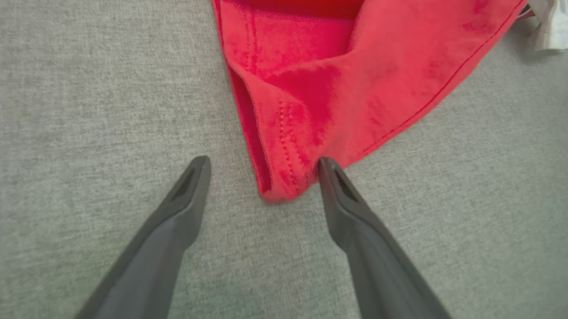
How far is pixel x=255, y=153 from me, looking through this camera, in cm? 10.9 cm
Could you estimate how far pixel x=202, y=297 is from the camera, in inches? 3.6 in
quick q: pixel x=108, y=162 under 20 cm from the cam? yes
